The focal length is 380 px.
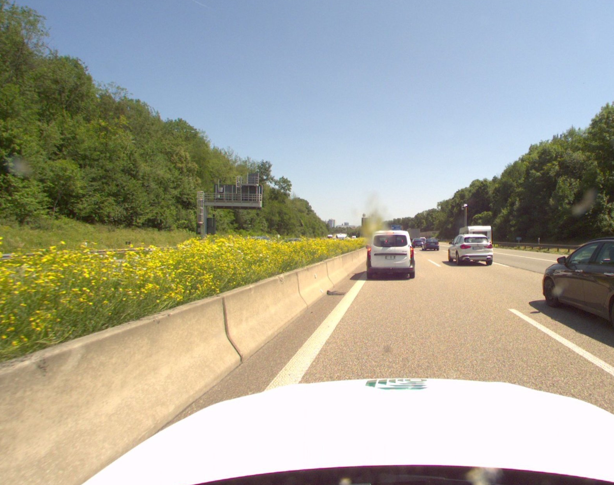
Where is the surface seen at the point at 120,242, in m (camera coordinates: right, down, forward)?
(-17.03, -0.05, 41.23)

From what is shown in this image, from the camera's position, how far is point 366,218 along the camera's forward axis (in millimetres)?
51985

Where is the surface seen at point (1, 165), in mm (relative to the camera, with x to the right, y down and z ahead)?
(-25496, -6693, 39599)

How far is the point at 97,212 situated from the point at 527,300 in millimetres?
48918

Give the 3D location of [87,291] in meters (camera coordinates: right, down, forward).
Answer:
(-1.52, 0.35, 3.19)

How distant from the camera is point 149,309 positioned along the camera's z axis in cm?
383

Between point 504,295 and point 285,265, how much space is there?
5445mm

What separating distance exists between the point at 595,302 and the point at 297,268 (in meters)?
5.87

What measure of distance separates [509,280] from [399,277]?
392cm

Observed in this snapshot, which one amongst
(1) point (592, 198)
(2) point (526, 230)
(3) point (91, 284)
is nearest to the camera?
(3) point (91, 284)

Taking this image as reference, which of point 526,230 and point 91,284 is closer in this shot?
point 91,284

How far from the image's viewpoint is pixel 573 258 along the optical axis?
614 cm

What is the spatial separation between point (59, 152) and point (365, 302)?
5243 cm

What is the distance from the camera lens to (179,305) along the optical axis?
14.0 feet

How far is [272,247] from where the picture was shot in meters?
8.46

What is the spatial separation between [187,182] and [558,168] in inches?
2305

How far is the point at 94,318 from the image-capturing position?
337cm

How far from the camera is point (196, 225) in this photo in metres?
64.7

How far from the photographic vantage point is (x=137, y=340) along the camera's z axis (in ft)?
11.3

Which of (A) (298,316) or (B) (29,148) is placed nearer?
(A) (298,316)

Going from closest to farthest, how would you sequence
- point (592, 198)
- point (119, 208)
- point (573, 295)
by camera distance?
point (573, 295)
point (592, 198)
point (119, 208)

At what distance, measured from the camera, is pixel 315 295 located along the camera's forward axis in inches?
362

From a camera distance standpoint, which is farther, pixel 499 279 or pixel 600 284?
pixel 499 279
